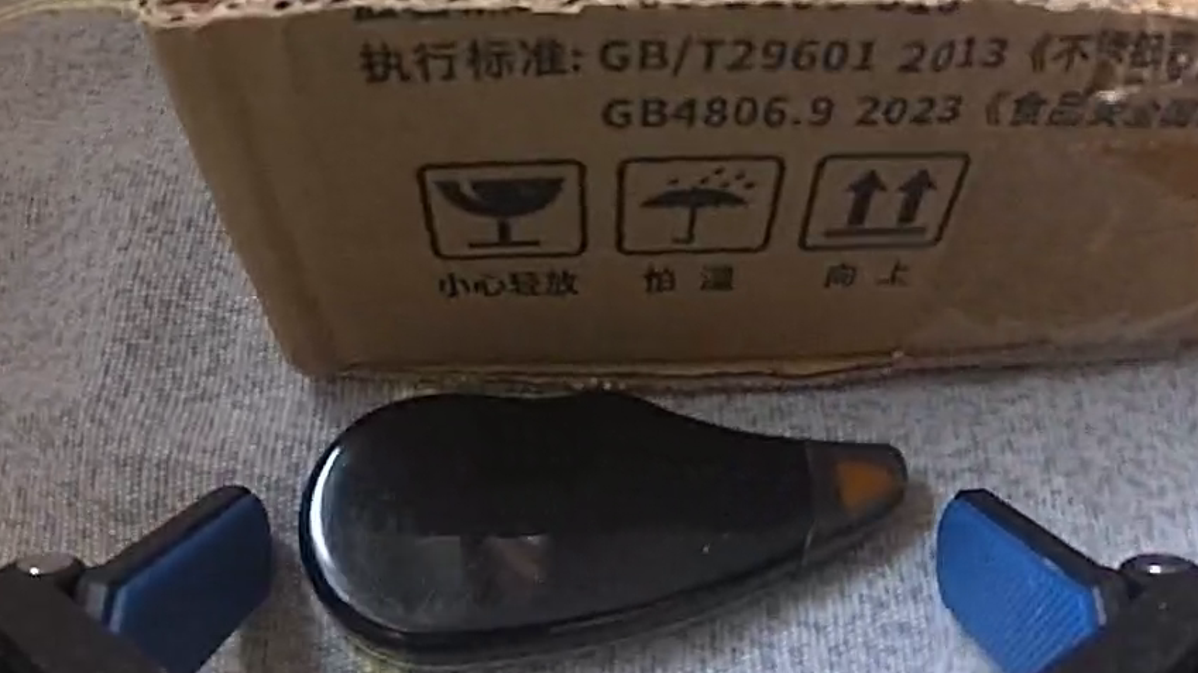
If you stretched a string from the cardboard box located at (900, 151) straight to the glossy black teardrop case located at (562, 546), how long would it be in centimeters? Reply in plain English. The Euclidean distance from the cardboard box to the glossy black teardrop case measures 6.6 centimetres.
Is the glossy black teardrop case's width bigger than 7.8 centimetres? Nope.
